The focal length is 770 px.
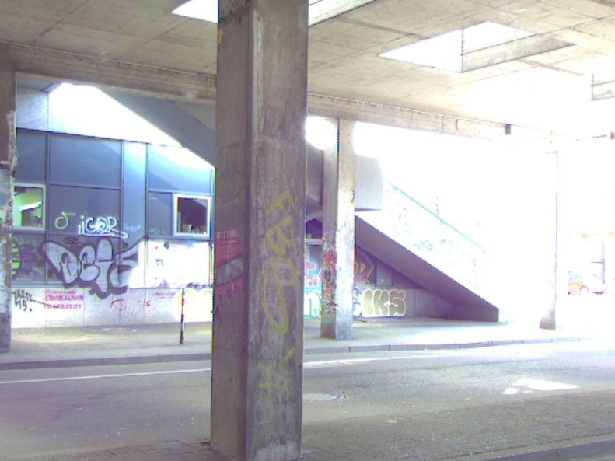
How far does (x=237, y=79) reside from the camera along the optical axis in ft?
17.2

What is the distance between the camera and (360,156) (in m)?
17.2

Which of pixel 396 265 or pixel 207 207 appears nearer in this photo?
pixel 207 207

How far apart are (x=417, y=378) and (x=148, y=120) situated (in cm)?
853

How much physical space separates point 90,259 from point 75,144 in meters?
2.46

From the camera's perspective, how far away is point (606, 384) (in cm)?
920

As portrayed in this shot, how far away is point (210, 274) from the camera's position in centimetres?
544

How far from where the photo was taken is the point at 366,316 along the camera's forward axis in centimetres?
1954

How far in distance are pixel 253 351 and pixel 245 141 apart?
139 centimetres

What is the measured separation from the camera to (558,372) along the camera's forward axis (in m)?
10.7

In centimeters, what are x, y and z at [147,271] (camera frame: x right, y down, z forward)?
(-371, 91, 1745)

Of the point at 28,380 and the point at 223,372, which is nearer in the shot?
the point at 223,372

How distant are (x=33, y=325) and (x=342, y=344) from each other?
6374 mm

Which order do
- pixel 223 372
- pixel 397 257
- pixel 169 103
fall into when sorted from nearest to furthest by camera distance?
pixel 223 372
pixel 169 103
pixel 397 257

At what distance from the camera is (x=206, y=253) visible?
550 centimetres

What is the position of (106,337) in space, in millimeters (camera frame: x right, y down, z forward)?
(-3723, 1879, 13784)

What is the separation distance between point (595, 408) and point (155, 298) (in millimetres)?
11889

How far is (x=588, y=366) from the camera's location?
11673 mm

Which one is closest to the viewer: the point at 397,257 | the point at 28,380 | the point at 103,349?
the point at 28,380

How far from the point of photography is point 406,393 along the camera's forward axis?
8696 millimetres

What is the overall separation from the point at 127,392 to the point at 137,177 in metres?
9.52

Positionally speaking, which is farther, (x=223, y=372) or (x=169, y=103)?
(x=169, y=103)

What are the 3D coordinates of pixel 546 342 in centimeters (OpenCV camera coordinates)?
(481, 219, 1589)
